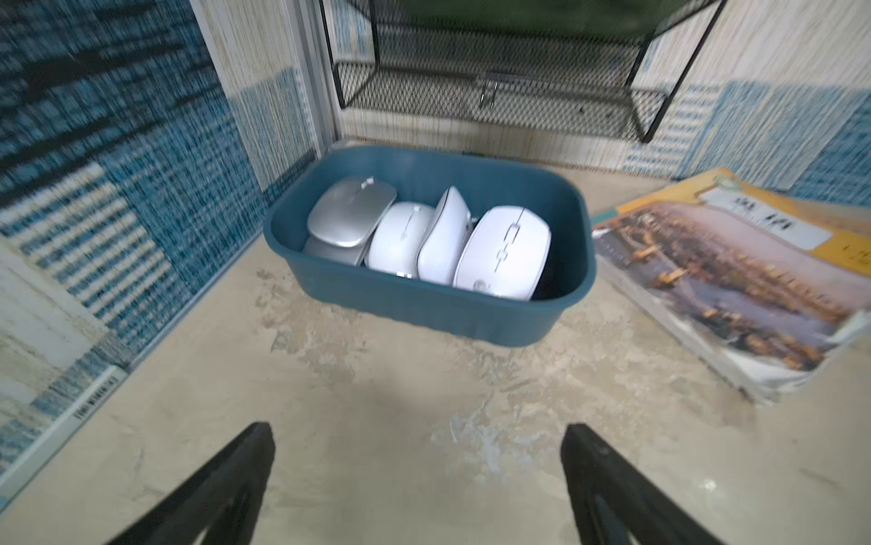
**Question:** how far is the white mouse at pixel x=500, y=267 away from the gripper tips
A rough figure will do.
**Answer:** 0.14 meters

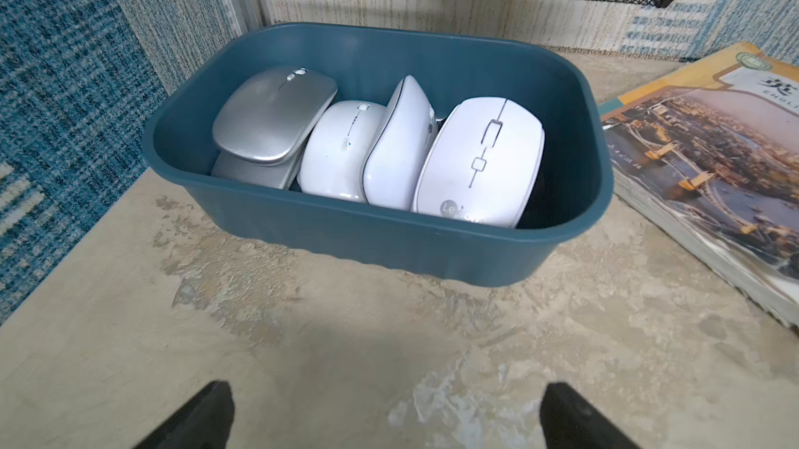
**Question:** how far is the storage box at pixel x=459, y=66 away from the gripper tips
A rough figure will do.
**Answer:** 0.22 meters

